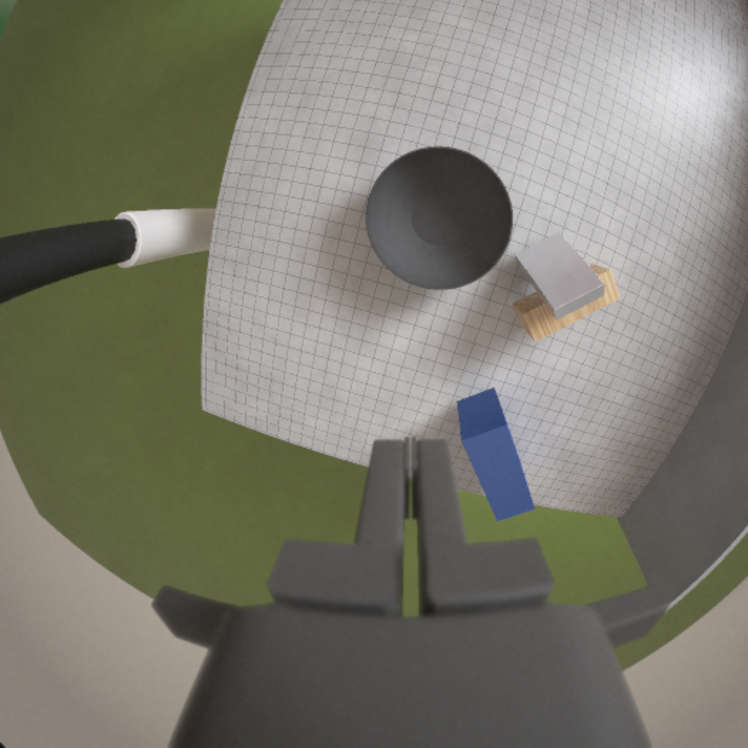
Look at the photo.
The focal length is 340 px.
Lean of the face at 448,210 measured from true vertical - 90°
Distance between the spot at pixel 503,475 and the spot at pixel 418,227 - 12 in
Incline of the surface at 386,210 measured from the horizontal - 39°
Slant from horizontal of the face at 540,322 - 0°
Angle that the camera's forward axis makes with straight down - 26°
